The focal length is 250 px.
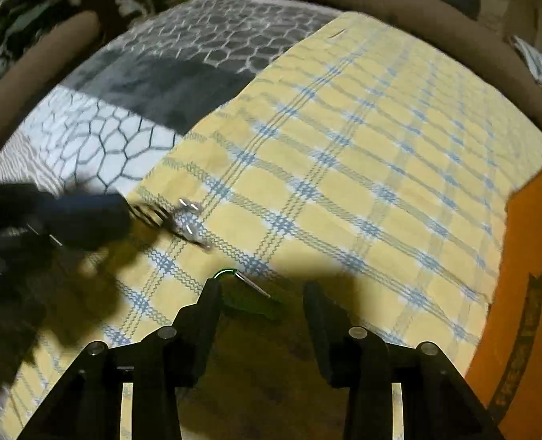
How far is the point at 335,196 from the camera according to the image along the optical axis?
0.143 m

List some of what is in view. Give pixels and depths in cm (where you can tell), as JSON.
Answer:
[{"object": "green clip", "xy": [250, 305], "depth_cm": 12.2}, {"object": "yellow cloth", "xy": [343, 163], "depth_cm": 15.2}, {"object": "orange box", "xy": [535, 284]}]

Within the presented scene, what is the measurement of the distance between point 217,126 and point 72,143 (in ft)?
0.554

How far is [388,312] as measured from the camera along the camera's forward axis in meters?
0.115

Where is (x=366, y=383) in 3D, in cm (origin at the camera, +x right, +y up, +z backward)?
(2.7, -4.5, -5.5)

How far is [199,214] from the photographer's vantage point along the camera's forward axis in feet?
0.470

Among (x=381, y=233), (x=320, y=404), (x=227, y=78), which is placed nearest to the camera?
(x=320, y=404)

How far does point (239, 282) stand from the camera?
127mm

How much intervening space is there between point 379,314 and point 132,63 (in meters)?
0.373

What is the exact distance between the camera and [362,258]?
12.7 cm

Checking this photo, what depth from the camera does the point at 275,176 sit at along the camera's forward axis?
150mm

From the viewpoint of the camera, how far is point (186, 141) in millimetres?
168

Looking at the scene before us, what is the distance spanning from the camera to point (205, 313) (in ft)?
0.294

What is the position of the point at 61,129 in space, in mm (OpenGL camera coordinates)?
(-251, 112, -206)

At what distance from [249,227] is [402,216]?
0.299ft

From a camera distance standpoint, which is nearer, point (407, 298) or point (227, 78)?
point (407, 298)

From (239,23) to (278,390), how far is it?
1.278 feet

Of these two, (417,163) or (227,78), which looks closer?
(417,163)
